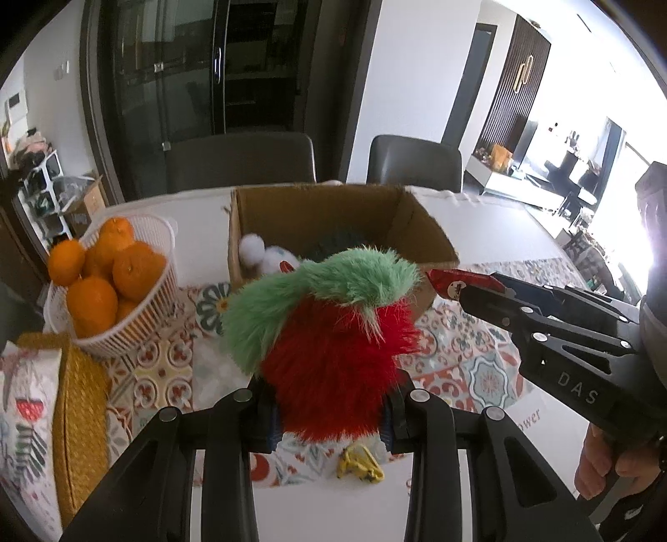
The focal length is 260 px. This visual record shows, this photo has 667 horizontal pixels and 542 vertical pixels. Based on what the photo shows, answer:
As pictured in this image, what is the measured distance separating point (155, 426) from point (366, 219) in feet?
1.141

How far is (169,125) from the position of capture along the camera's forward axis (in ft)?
3.330

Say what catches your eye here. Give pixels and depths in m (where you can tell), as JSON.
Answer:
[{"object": "cardboard box", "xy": [434, 246], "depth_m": 0.291}, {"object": "woven yellow mat", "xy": [79, 417]}]

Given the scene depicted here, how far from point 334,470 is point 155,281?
1.009 feet

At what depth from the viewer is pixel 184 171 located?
0.495m

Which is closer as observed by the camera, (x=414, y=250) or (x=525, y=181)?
(x=414, y=250)

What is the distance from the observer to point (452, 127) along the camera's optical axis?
2397 millimetres

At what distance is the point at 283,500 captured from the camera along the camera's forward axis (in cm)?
20.1

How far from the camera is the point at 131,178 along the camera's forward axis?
45.50 inches

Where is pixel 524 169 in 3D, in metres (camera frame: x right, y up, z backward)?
(2.508, 1.474, -2.371)

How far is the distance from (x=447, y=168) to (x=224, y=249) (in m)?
0.725

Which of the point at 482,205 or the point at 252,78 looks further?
the point at 252,78

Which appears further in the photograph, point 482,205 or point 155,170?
point 155,170

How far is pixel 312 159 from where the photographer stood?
0.567 metres

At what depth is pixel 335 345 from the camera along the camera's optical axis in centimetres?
7.3

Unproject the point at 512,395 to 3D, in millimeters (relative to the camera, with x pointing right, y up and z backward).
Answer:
(290, -179, -305)

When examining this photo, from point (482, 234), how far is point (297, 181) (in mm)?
487

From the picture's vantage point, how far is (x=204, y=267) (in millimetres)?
387
